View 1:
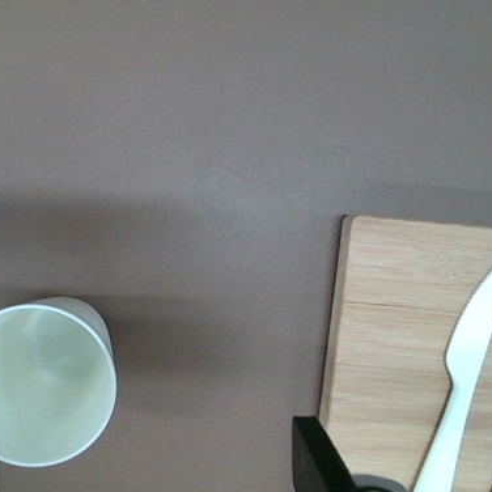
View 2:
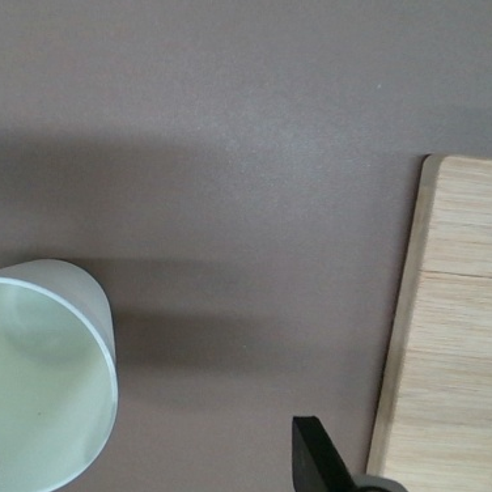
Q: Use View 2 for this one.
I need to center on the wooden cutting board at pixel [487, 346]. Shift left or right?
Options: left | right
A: right
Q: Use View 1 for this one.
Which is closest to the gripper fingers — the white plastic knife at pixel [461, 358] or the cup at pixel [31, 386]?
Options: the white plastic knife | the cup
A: the cup
